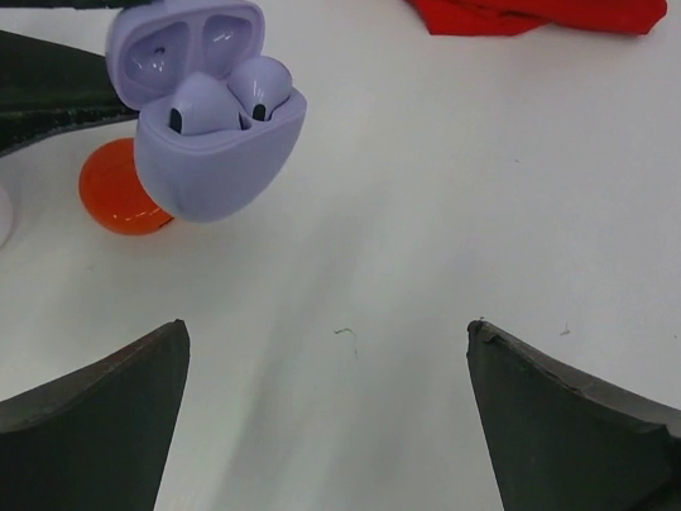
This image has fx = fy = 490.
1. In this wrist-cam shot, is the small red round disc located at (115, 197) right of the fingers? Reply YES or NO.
NO
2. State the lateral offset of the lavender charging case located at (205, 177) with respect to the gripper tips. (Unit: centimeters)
2.5 centimeters left to line up with the lavender charging case located at (205, 177).
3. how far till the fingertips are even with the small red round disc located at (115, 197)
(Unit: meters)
0.088 meters or so.
